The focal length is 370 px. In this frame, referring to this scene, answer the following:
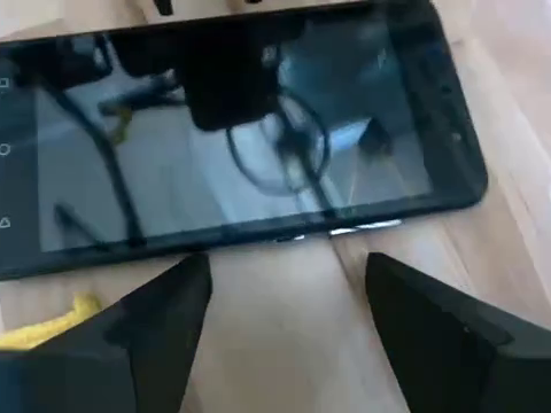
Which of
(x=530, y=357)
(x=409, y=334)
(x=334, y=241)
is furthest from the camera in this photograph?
(x=334, y=241)

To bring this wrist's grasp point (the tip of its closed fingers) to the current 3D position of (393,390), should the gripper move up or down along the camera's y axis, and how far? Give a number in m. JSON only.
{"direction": "down", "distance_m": 0.031}

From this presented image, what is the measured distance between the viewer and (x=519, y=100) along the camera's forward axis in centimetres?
12.1

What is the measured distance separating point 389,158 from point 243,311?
0.060 m

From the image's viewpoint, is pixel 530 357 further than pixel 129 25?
No

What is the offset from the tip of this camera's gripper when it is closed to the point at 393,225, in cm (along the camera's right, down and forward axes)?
(2.9, -1.3, 0.3)

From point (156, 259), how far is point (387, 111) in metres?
0.080

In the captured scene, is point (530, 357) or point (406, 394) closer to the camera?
point (530, 357)

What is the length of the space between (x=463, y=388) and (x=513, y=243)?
0.061m

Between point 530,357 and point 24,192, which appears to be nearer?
point 530,357

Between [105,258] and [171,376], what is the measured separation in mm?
41

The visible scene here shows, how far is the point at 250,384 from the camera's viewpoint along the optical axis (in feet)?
0.319

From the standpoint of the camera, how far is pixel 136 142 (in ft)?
0.343

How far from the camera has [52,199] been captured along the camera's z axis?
0.100 metres

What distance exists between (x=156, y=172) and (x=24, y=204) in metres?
0.037

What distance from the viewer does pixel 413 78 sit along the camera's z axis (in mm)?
115

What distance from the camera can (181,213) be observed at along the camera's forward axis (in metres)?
0.102

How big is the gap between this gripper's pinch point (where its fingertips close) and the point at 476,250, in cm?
5.3

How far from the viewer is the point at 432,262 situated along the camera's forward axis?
10.9 cm

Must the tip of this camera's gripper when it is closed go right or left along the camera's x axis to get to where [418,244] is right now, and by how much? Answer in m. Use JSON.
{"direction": "right", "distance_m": 0.035}

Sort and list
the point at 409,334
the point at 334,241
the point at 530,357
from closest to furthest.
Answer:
the point at 530,357
the point at 409,334
the point at 334,241

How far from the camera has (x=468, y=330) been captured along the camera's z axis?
6.6cm

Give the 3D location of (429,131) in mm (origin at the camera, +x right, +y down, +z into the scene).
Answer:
(45, -22, 112)

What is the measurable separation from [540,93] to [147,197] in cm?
12.6

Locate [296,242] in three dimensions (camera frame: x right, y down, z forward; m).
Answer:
(0.006, 0.010, 0.106)

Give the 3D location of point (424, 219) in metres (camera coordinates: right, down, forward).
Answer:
(0.043, 0.004, 0.111)

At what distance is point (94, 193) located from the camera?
0.331 feet
